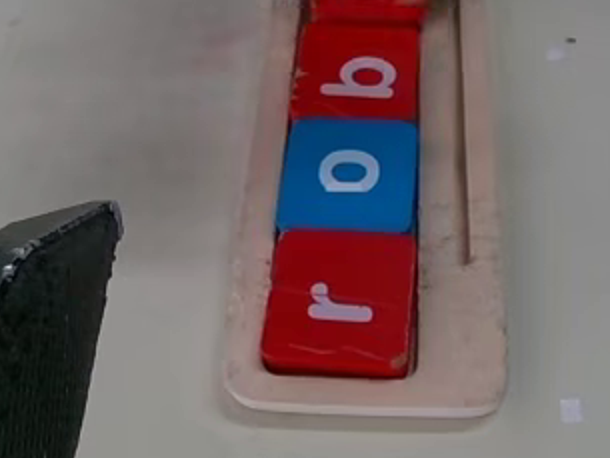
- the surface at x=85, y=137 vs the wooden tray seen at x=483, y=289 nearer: The wooden tray seen at x=483, y=289.
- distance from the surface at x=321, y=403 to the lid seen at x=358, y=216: Not in the image.
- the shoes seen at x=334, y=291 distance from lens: Not in frame.
